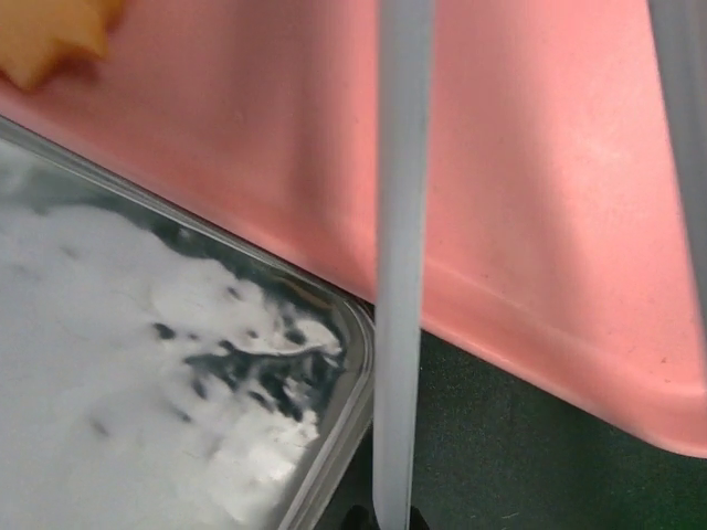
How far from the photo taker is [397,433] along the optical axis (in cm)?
10.9

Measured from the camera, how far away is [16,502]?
0.395ft

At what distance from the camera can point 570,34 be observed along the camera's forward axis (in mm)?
82

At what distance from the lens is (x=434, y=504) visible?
115 millimetres

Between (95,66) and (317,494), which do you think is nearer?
(95,66)

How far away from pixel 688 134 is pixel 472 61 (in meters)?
0.044

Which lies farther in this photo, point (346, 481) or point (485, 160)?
point (346, 481)

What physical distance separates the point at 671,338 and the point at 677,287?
0.011 meters

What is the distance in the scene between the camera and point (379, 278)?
94 mm

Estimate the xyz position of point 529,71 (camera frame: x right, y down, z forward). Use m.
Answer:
(0.032, -0.035, 0.084)

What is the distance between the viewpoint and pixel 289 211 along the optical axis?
9.2 centimetres

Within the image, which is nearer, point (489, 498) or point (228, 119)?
point (228, 119)

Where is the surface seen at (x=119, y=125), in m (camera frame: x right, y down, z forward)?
(-0.041, -0.025, 0.088)

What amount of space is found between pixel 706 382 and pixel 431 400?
0.060 meters

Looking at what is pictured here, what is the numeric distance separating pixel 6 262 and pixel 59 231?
0.014 meters

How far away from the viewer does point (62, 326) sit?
0.348ft

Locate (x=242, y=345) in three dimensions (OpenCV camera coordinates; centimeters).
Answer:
(-2.4, 1.7, 10.5)

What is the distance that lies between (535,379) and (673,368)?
3.5cm

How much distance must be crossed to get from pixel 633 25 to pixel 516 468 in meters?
0.097

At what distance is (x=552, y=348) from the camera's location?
0.095 metres

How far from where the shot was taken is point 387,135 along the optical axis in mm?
89
